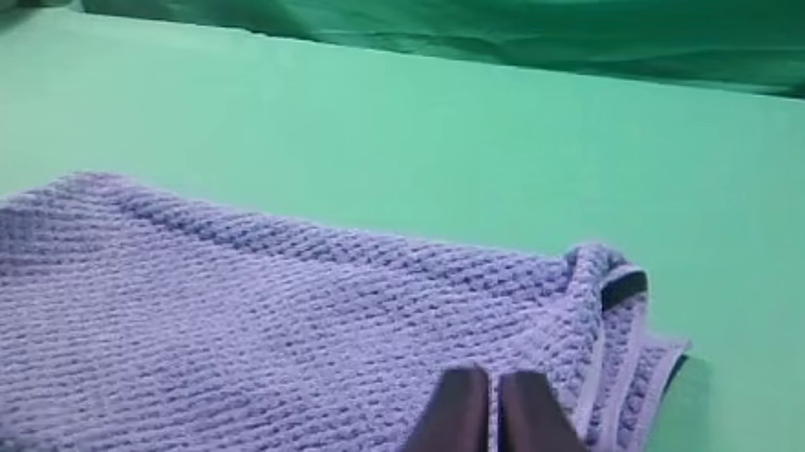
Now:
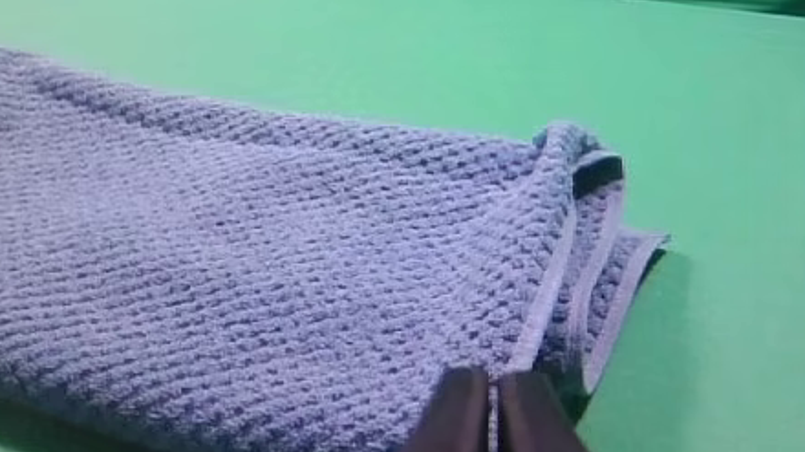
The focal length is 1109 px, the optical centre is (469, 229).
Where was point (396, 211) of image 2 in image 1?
[443, 329]
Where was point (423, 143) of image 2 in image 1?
[466, 261]
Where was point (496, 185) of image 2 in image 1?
[533, 302]
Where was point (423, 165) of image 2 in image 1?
[467, 283]
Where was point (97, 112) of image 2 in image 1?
[174, 230]
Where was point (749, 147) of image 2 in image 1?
[763, 248]
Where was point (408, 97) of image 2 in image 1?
[450, 200]
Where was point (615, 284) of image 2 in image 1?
[641, 396]
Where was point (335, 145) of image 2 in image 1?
[387, 263]
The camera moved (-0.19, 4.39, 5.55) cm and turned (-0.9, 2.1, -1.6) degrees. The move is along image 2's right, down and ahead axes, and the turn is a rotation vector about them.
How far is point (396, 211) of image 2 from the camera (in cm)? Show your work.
In image 1: (443, 329)
Lens distortion: small
Corrected for the turn = (443, 329) rotated by (0.9, -2.1, 1.6) degrees = (400, 310)
Shift in y = 310 - 211 = 99 px
Pixels from centre = 310 - 229 = 81 px
Depth = (focal length * move down - pixels from centre * move ahead) / shift = (1109 * 4.39 - 81 * 5.55) / 99 = (4868.51 - 449.55) / 99 = 4418.96 / 99 = 44.6 cm
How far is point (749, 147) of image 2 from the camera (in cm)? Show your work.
In image 1: (763, 248)
Lens distortion: small
Corrected for the turn = (763, 248) rotated by (0.9, -2.1, 1.6) degrees = (719, 238)
Shift in y = 238 - 147 = 91 px
Pixels from centre = 238 - 229 = 9 px
Depth = (focal length * move down - pixels from centre * move ahead) / shift = (1109 * 4.39 - 9 * 5.55) / 91 = (4868.51 - 49.95) / 91 = 4818.56 / 91 = 53.0 cm
